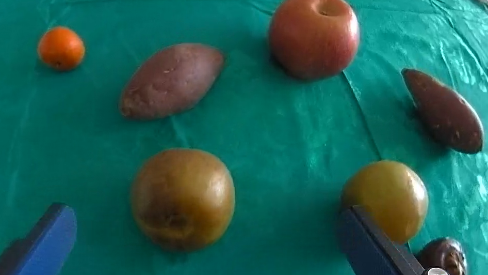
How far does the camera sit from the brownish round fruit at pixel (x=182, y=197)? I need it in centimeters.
12.8 cm
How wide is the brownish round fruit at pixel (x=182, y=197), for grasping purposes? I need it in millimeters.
46 mm
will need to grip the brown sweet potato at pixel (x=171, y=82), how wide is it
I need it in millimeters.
38 mm
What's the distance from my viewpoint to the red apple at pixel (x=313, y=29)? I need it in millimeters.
196 mm
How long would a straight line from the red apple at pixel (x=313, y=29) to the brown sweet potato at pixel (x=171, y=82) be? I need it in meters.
0.100 m
